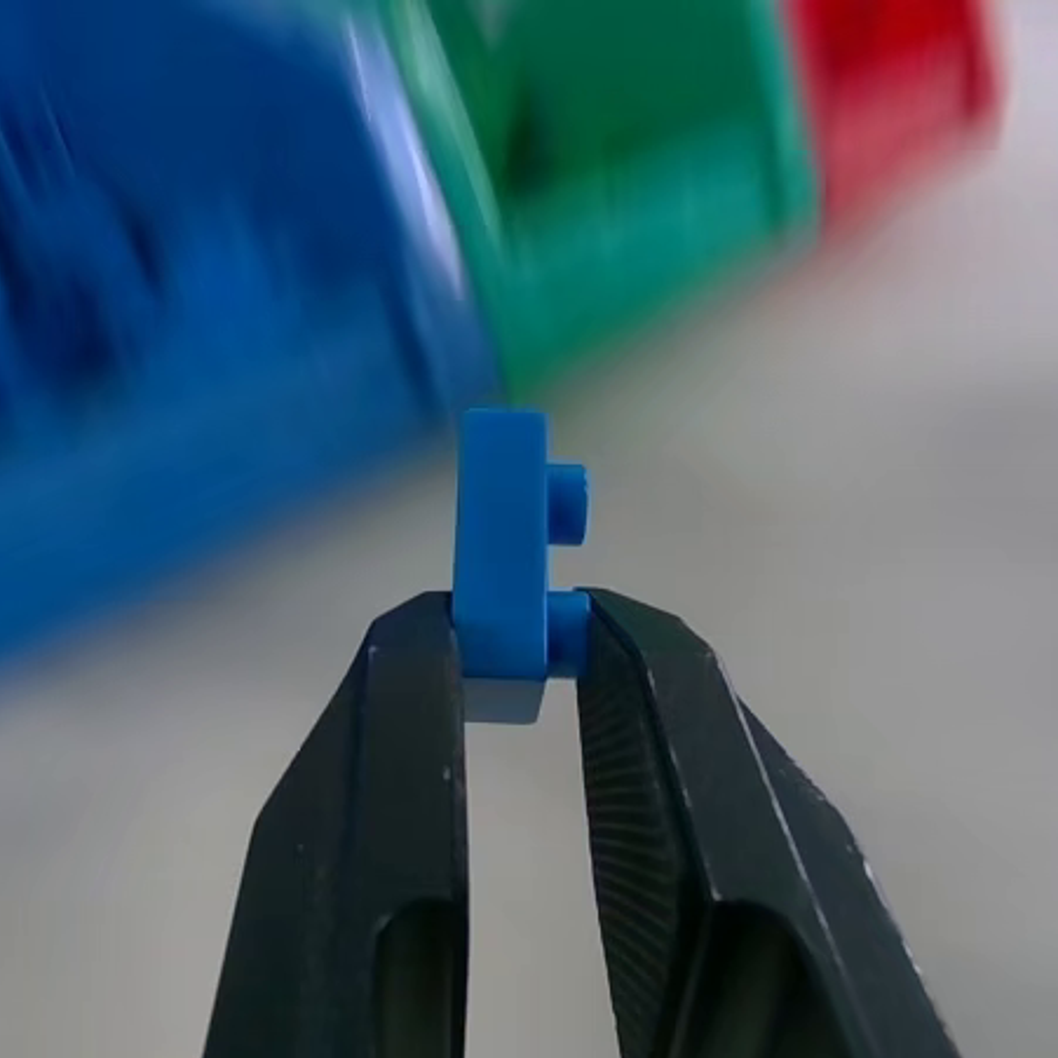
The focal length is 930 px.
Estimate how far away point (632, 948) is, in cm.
7.0
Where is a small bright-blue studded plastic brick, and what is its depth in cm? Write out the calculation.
Location: (510, 557)
Edges: (520, 411), (520, 723)
Size in pixels = 723 - 411 = 312 px
Actual size: about 3.4 cm
Distance = focal length * actual size / size in pixels = 930 * 3.4 / 312 = 10.1 cm
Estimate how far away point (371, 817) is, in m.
0.064
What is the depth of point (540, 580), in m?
0.093
